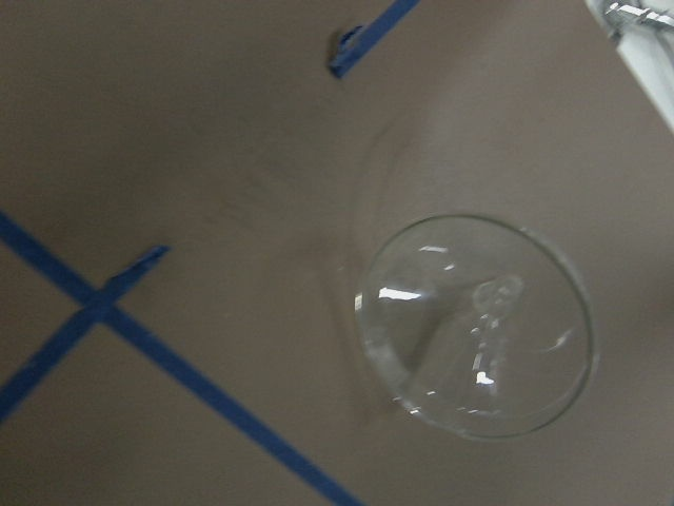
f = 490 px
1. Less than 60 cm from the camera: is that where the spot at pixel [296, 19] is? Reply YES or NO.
YES
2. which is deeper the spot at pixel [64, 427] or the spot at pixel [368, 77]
the spot at pixel [368, 77]
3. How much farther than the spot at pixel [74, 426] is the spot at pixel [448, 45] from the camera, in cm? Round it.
10 cm
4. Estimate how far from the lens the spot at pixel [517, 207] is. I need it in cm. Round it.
33 cm
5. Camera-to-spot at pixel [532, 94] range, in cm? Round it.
34 cm
